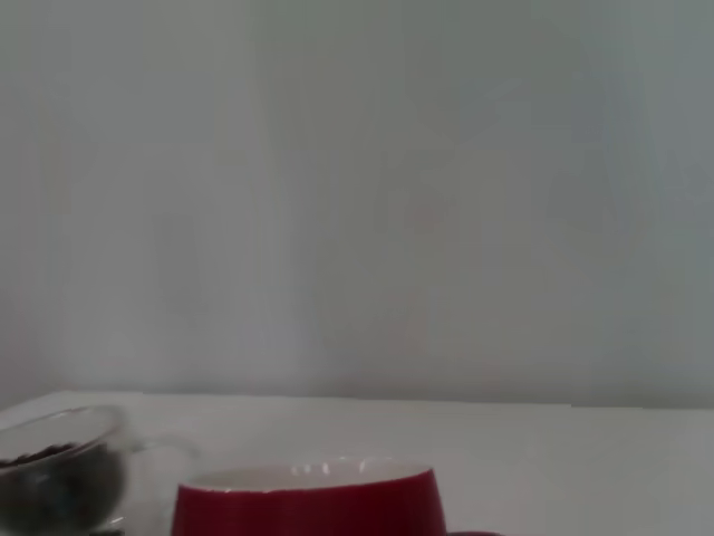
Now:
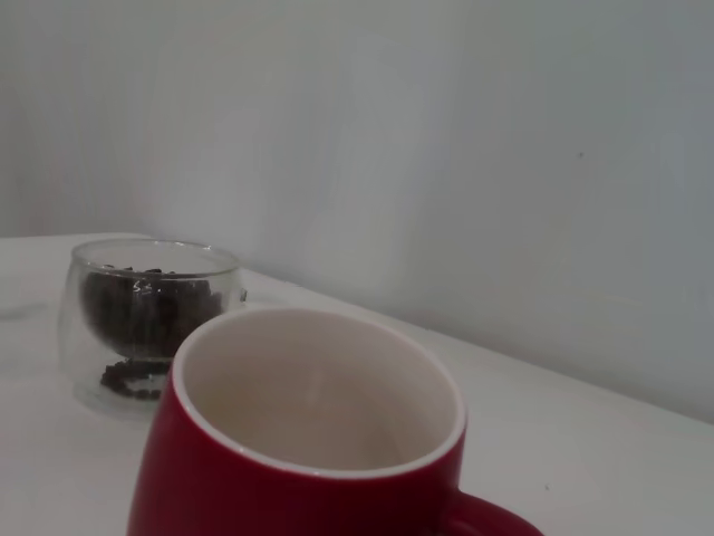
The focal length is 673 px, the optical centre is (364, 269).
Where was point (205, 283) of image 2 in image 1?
[100, 447]
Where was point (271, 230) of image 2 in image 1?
[170, 353]
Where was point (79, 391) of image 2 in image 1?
out of view
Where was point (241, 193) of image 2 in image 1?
[130, 327]
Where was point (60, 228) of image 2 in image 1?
out of view
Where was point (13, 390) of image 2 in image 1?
out of view
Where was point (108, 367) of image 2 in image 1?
out of view
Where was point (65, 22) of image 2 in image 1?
out of view
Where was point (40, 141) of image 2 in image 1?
out of view
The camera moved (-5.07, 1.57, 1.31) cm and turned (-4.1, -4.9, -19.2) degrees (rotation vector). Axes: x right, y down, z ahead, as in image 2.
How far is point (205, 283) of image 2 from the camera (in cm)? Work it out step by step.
Same point in image 1: (100, 447)
Lens distortion: small
Without the rotation = (100, 447) rotated by (4.1, 4.9, 19.2) degrees = (132, 310)
Shift in x = 132 - 205 = -73 px
Pixels from centre = 132 - 364 = -232 px
Depth = (focal length · move right - pixels from centre · move ahead) / shift = (673 · (-5.07) - (-232) · 1.31) / (-73) = (-3412.11 - (-303.92)) / (-73) = -3108.19 / (-73) = 42.6 cm
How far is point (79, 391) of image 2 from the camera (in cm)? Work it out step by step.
Same point in image 1: out of view, so can't triangulate
Depth ≈ 38.5 cm
